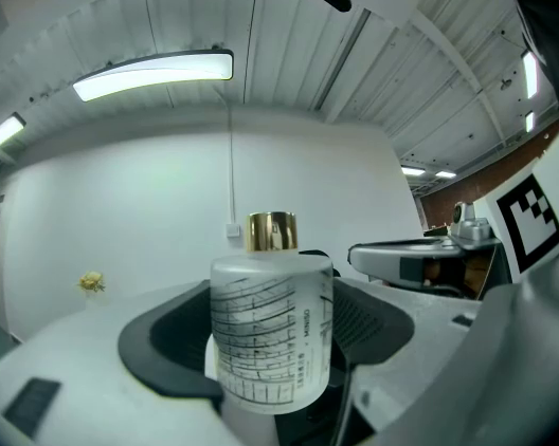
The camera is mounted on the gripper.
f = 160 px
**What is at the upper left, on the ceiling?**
It's a long, lit light fixture.

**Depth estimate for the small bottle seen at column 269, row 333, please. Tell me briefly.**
Measured from the camera, the small bottle seen at column 269, row 333 is 0.084 meters away.

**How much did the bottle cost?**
The photo doesn't show a price, so I can't tell.

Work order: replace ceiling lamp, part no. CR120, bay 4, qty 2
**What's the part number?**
CR120

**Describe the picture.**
A wide-angle view of a frosted bottle held up close by a dark gripper, in a white-walled room with a metal ceiling and bright strip lights.

